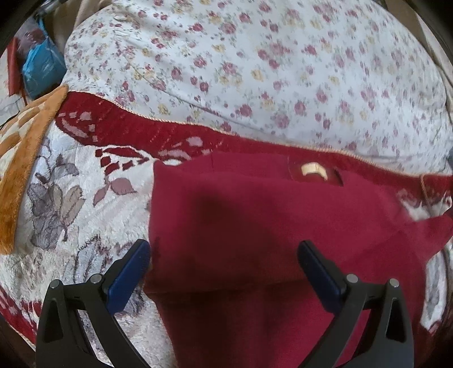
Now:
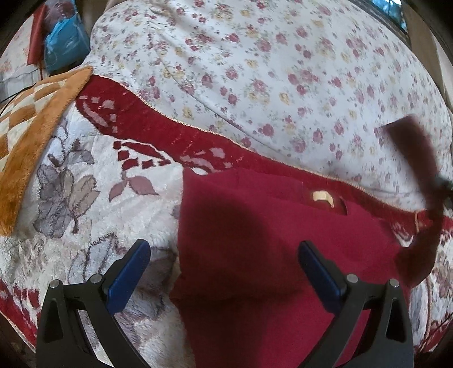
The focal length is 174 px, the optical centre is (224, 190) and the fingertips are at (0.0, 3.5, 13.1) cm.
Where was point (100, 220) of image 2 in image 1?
[86, 225]
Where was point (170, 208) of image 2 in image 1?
[145, 203]
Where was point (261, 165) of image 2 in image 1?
[242, 147]
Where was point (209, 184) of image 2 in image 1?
[179, 173]
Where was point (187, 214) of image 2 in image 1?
[155, 205]
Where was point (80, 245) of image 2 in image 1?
[70, 251]
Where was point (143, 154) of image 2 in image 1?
[124, 157]
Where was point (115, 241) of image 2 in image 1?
[98, 242]
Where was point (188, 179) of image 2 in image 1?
[158, 172]
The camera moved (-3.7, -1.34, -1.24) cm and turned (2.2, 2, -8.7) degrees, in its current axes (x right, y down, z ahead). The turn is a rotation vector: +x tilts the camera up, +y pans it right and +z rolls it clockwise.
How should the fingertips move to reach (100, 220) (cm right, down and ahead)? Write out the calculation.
Match in image 1: (86, 225)
Lens distortion: too large to triangulate
Depth by eye ~ 17.7 cm
Right of the camera ~ -15.5 cm
Down from the camera ~ 3.9 cm
From the fingertips = (right, down, depth) - fingertips = (-15.5, 3.9, 17.7) - (0.0, 3.5, 13.1) = (-15.5, 0.4, 4.6) cm
Is that point where the fingertips would close? no
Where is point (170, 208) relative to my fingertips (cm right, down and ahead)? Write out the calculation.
Match in image 1: (145, 203)
Lens distortion: too large to triangulate
Depth by eye ~ 19.4 cm
Right of the camera = (x - centre x) * depth / focal length = (170 - 224) * 19.4 / 174 = -6.0 cm
Down from the camera = (y - centre y) * depth / focal length = (208 - 190) * 19.4 / 174 = 2.0 cm
From the fingertips = (right, down, depth) - fingertips = (-6.0, 2.0, 19.4) - (0.0, 3.5, 13.1) = (-6.0, -1.5, 6.3) cm
Is that point where the fingertips would close? no
